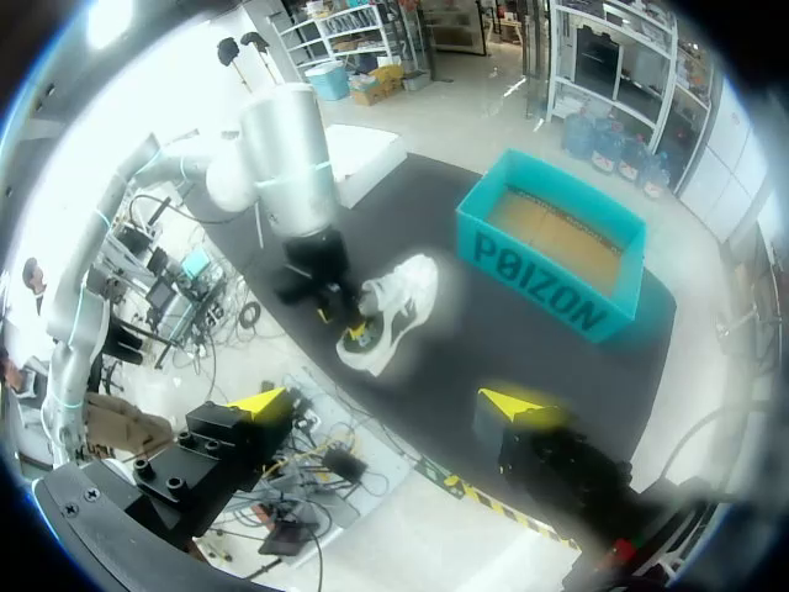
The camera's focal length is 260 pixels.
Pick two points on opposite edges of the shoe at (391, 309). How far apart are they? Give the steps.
Real size ≈ 26.3 cm
Endpoints: (366, 368), (415, 255)
Apparent size = √((415 − 366)² + (368 − 255)²) = 123 px
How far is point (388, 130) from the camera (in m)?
2.231
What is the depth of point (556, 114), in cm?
171.9
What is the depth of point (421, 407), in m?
0.488
